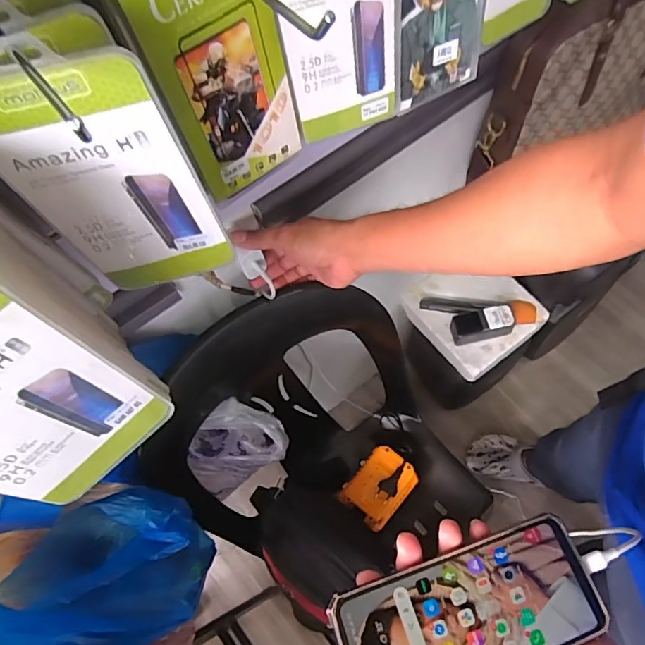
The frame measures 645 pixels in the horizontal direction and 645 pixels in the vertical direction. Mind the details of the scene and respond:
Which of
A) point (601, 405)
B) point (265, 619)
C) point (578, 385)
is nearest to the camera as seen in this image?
point (601, 405)

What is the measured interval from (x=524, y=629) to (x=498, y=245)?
284mm

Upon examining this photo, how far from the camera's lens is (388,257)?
48.4 centimetres

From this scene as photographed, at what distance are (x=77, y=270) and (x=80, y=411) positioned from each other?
122 millimetres

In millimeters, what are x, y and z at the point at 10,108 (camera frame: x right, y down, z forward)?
(-139, -95, 253)

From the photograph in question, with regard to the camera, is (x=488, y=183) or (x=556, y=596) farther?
(x=488, y=183)

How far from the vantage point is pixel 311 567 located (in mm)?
610

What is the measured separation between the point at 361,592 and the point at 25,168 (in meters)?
0.30

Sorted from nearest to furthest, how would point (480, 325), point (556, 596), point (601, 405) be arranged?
point (556, 596)
point (601, 405)
point (480, 325)

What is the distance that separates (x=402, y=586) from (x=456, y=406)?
3.408 ft

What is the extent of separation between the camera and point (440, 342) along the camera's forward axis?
1032 mm

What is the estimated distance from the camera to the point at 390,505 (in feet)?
2.57

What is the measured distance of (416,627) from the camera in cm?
26.6

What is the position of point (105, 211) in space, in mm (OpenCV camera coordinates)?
(-127, -64, 317)

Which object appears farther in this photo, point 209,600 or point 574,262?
point 209,600

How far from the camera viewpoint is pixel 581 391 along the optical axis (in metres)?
1.24

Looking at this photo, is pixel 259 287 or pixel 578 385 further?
pixel 578 385

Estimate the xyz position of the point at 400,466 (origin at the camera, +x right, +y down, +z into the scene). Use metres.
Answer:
(0.132, 0.243, 0.775)

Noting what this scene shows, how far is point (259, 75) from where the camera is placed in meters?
0.36

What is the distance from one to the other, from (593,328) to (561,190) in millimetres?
1156

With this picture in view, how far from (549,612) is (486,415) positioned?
1.04m

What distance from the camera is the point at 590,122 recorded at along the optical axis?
712mm

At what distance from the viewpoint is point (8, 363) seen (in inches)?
9.41
